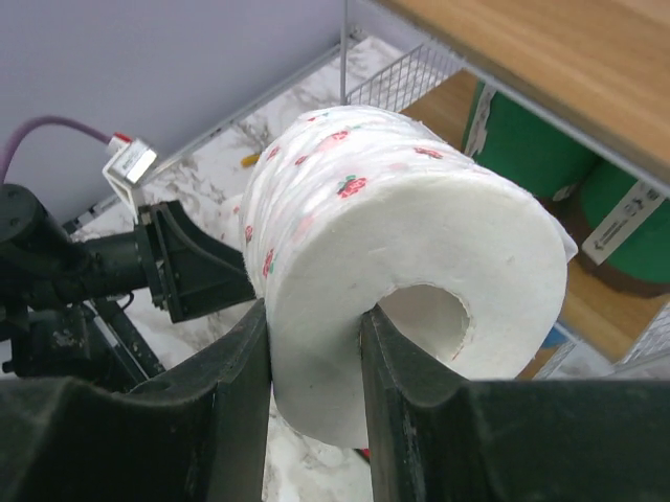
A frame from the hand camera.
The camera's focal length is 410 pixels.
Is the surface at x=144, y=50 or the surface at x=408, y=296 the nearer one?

surface at x=408, y=296

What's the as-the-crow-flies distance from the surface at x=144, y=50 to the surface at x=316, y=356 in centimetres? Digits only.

66.9

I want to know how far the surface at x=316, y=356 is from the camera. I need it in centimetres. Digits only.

12.5

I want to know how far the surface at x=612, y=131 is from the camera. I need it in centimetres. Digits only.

19.2

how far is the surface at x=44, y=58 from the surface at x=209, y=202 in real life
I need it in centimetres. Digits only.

28.8

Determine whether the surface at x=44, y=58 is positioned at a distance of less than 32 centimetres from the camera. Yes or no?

no

